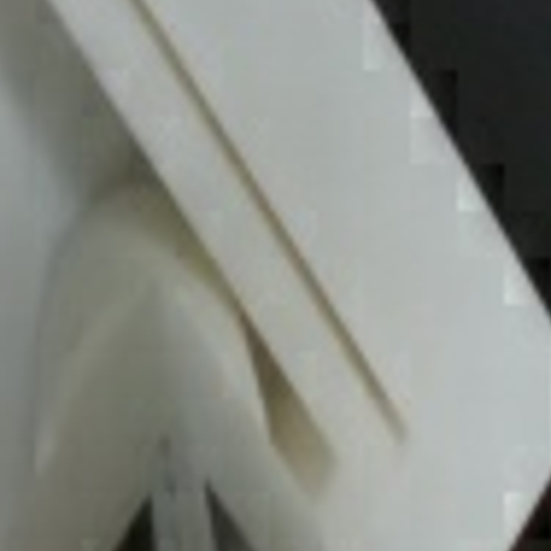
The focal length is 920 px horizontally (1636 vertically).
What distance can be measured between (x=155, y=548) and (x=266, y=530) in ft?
0.058

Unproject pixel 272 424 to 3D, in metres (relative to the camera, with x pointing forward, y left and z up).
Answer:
(0.138, 0.000, -0.012)

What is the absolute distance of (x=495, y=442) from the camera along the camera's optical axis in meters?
0.141

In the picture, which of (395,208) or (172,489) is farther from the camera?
(395,208)

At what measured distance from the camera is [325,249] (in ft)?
0.425

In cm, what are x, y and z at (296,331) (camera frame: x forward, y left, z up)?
(13.1, -0.3, -0.4)

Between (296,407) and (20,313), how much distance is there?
4.9cm

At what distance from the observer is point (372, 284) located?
0.433ft

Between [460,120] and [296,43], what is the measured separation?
4.9 cm

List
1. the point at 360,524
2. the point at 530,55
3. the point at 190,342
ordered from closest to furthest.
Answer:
the point at 190,342, the point at 360,524, the point at 530,55

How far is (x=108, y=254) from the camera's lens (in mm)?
137

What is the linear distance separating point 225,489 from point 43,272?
6.1 cm

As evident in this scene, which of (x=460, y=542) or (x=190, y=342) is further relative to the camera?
(x=460, y=542)

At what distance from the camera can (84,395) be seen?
0.395 feet

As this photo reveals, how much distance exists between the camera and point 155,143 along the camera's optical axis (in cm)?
12.2

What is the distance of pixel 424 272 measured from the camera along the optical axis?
0.133 m

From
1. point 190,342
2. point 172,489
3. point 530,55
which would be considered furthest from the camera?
point 530,55

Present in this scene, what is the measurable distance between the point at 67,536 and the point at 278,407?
0.038m

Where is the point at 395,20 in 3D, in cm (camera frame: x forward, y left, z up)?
(15.6, -2.0, 2.4)

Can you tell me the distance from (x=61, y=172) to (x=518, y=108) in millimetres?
78

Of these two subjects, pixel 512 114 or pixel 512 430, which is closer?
pixel 512 430

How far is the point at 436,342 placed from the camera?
0.136 m

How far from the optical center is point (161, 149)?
122mm
